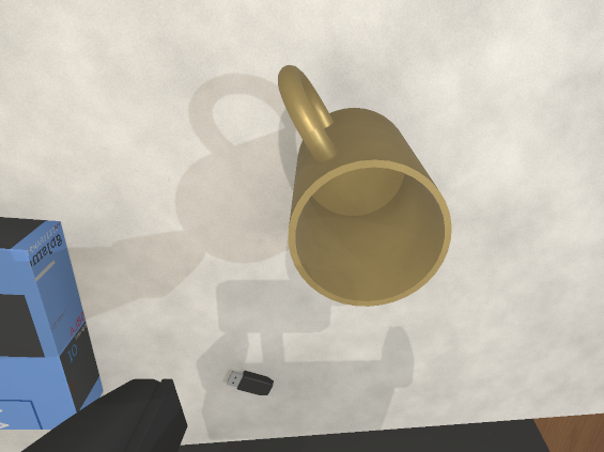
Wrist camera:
In the gripper's forward direction, the gap from the tips to pixel (146, 184) measures 0.187 m.
The along-axis distance from the fingertips to the plug at (250, 383) works out to 0.181 m.
Between pixel (385, 403) and pixel (287, 265), the end-of-arm tool is nearest to pixel (287, 265).
In this image, the plug at (250, 383) sits on the gripper's left.
Along where the gripper points, the separation between its tips and the mug at (359, 211) is 0.193 m.
I need to move sideways to line up with the mug at (359, 211), and the move is 0.009 m to the left.
Laterally, pixel (146, 184) lies away from the gripper tips by 0.139 m to the left.
